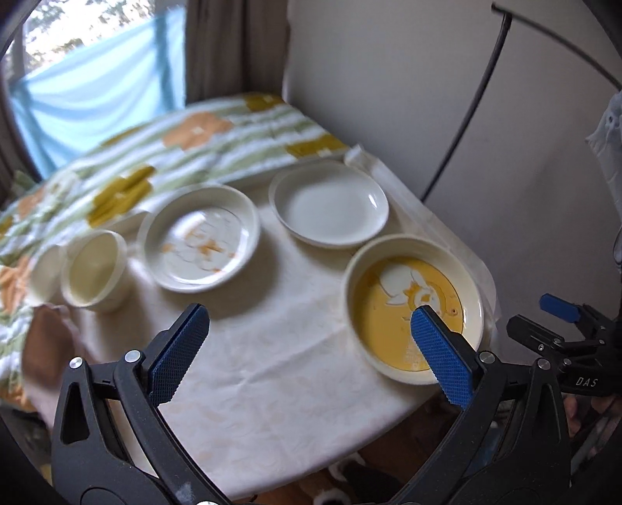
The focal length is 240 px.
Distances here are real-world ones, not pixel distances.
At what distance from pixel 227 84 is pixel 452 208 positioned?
123.6 cm

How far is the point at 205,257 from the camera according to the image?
0.977 ft

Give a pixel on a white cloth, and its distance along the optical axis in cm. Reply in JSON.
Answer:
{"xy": [252, 368], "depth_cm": 22.1}

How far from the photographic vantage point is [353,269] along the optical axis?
283 mm

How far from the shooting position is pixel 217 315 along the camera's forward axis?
9.94 inches

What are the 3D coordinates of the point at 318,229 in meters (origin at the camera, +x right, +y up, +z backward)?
(0.010, 0.012, -0.347)

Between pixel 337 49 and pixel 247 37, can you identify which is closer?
pixel 337 49

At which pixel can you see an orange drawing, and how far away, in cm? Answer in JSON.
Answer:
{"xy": [200, 237], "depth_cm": 31.5}

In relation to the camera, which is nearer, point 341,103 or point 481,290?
point 481,290

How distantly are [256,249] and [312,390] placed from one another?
0.627 ft

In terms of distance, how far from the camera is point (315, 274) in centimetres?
30.1

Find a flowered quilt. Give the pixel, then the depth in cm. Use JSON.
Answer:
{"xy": [186, 132], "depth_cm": 79.9}

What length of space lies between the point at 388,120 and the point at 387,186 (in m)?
0.520

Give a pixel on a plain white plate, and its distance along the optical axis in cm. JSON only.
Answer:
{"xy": [328, 204], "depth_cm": 38.2}

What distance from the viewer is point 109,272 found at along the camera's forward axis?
0.803 ft

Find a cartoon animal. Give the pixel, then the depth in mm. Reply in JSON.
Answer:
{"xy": [424, 296], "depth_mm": 287}

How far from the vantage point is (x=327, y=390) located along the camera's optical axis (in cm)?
21.3

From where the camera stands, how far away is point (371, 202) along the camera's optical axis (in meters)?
0.393

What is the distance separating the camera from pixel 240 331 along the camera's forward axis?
24.5 cm

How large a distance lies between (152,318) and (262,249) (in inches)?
6.88

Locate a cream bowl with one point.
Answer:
(95, 269)

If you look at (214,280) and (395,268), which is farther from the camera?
(395,268)

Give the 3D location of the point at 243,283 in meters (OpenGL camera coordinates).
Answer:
(-0.083, -0.056, -0.282)
